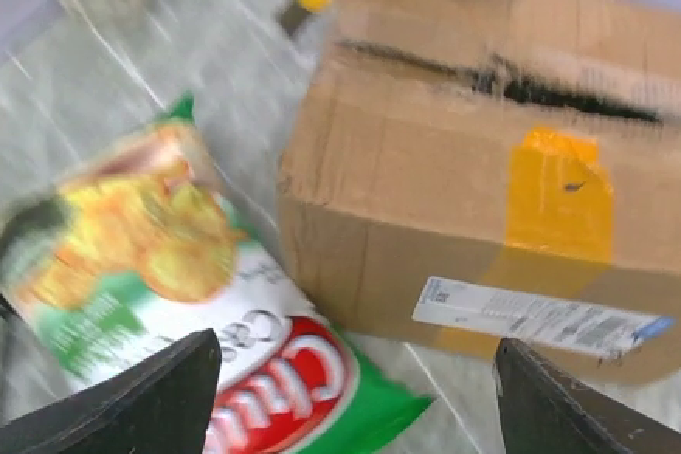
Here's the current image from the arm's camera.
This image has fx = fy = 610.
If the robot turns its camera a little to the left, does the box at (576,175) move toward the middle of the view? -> no
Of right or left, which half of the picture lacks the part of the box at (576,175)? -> left
